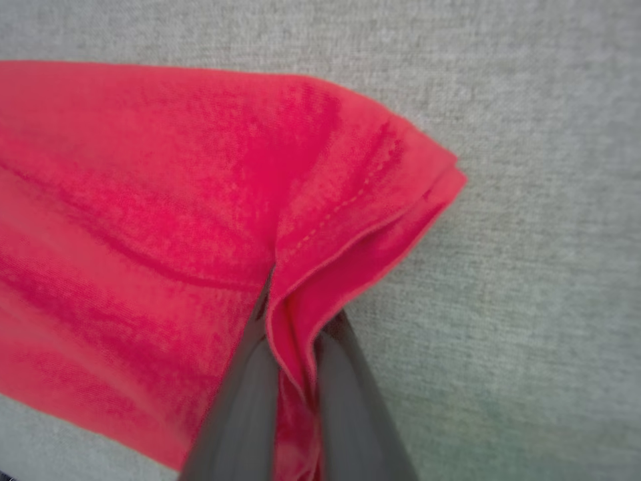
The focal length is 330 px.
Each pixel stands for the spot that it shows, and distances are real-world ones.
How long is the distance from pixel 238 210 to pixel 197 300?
3.3 cm

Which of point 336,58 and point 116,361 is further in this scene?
point 116,361

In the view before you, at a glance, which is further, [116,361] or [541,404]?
[116,361]

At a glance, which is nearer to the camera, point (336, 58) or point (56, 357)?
point (336, 58)

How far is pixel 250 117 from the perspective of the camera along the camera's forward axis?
0.09 m

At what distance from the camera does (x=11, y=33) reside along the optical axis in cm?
11.0

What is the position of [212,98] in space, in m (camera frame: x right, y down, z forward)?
(-0.032, -0.042, 0.093)

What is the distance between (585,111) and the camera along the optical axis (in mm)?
80

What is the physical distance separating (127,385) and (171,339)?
0.092 feet

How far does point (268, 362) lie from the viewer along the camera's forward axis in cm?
6.8

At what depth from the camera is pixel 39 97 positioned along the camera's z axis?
0.10 metres

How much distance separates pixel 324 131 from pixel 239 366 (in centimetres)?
6.1

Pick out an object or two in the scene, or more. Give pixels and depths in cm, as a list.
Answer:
- red garment [93, 201]: 10.9 cm

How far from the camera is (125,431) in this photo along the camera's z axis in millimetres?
116

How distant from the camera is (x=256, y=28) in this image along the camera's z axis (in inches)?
3.62

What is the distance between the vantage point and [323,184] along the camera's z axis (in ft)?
0.29

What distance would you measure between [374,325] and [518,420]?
44mm

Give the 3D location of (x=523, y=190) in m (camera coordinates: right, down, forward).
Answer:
(0.049, -0.012, 0.084)
